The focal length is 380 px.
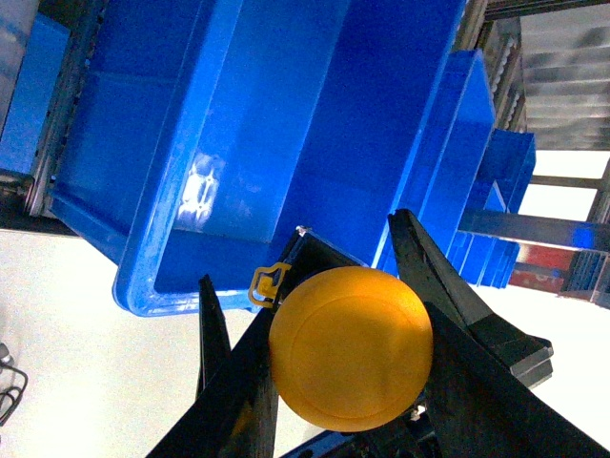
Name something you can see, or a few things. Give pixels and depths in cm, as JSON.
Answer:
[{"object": "yellow button", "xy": [351, 344], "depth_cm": 8.1}]

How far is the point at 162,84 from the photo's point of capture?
0.241m

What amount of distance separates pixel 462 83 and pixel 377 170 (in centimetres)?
23.9

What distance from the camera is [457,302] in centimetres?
13.4

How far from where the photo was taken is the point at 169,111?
0.204m

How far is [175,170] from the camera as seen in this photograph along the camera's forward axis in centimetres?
20.6

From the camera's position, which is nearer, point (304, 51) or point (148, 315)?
point (148, 315)

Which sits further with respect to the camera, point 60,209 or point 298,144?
point 298,144

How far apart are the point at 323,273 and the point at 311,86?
513 mm

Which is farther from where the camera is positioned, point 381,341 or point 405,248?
point 405,248

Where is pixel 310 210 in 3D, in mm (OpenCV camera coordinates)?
(8, -36, 556)

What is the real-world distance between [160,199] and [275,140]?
33.4 centimetres

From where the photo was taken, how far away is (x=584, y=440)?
5.7 cm

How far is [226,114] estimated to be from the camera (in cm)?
43.6

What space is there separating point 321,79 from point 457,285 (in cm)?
49.5

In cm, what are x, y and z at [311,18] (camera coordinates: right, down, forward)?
(0.9, -29.2, 51.0)

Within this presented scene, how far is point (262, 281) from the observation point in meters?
0.108

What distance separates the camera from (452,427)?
0.072 meters
